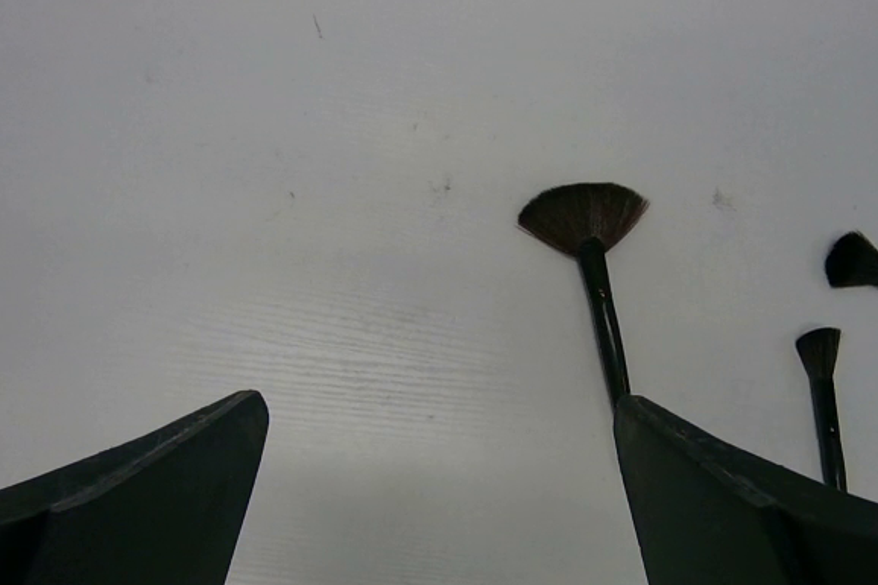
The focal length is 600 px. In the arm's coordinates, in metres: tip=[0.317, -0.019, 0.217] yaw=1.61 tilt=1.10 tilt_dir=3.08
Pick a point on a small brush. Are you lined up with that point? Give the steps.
Small brush: at (854, 263)
Spot straight below the gripper: (386, 437)
Gap right in the picture ≈ 0.315 m
Gap up in the picture ≈ 0.120 m
Picture right, in the arm's axes = (cos(yaw), sin(yaw)) = (cos(1.61), sin(1.61)) = (-0.039, 0.999)
Picture up, in the arm's axes = (-sin(yaw), cos(yaw)) = (-0.999, -0.039)
Move = gap right × picture right + gap up × picture up = 0.315 × (-0.039, 0.999) + 0.120 × (-0.999, -0.039) = (-0.132, 0.310) m
Goal = tip + move = (0.317, -0.019) + (-0.132, 0.310) = (0.185, 0.291) m
Distance to move = √((-0.132)² + 0.310²) = 0.337 m
Lined up (within 0.02 m)? 0.337 ≥ 0.02, so no
